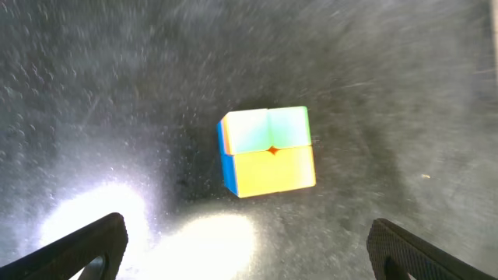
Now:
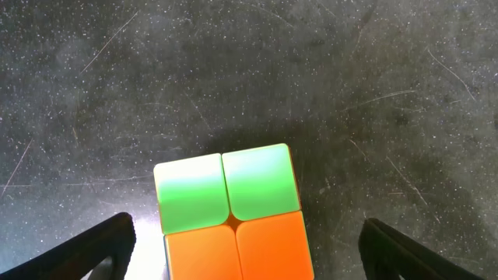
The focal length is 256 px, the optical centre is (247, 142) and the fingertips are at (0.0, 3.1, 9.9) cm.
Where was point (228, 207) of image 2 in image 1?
[271, 140]
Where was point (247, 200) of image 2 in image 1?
[281, 137]
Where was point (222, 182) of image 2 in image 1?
[268, 126]
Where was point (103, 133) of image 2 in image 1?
[159, 92]
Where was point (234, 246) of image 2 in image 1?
[274, 163]
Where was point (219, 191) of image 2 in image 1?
[265, 131]
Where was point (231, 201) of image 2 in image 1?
[272, 137]
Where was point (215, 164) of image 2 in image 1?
[263, 114]
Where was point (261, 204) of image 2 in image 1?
[289, 140]
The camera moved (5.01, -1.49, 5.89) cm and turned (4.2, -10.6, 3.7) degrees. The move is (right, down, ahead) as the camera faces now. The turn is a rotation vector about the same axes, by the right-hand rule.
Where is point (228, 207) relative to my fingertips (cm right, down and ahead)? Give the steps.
Match in image 1: (271, 140)
Lens distortion: small
With the camera's turn undone = (271, 140) rotated by (-4.2, 10.6, -3.7) degrees = (321, 156)
Shift in x = 321 − 228 = 93 px
Pixels from centre = 321 − 247 = 74 px
Depth = (focal length × move right − pixels from centre × move ahead) ÷ shift = (256 × 5.01 − 74 × 5.89) ÷ 93 = (1282.56 − 435.86) ÷ 93 = 846.7 ÷ 93 = 9.1 cm
Right of the camera = (x − centre x) × depth ÷ focal length = (228 − 247) × 9.1 ÷ 256 = -0.7 cm
Down from the camera = (y − centre y) × depth ÷ focal length = (207 − 142) × 9.1 ÷ 256 = 2.3 cm
Offset = (right, down, depth) − fingertips = (-0.7, 2.3, 9.1) − (0.0, 3.1, 9.9) = (-0.7, -0.8, -0.8) cm
Would closing now pinch that exact spot? maybe
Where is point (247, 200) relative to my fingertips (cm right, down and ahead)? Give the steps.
Match in image 1: (281, 137)
Lens distortion: small
With the camera's turn undone = (281, 137) rotated by (-4.2, 10.6, -3.7) degrees = (331, 152)
Shift in x = 331 − 247 = 84 px
Pixels from centre = 331 − 247 = 84 px
Depth = (focal length × move right − pixels from centre × move ahead) ÷ shift = (256 × 5.01 − 84 × 5.89) ÷ 84 = (1282.56 − 494.76) ÷ 84 = 787.8 ÷ 84 = 9.4 cm
Right of the camera = (x − centre x) × depth ÷ focal length = (247 − 247) × 9.4 ÷ 256 = 0.0 cm
Down from the camera = (y − centre y) × depth ÷ focal length = (200 − 142) × 9.4 ÷ 256 = 2.1 cm
Offset = (right, down, depth) − fingertips = (0.0, 2.1, 9.4) − (0.0, 3.1, 9.9) = (0.0, -1.0, -0.5) cm
Would closing now pinch that exact spot? maybe
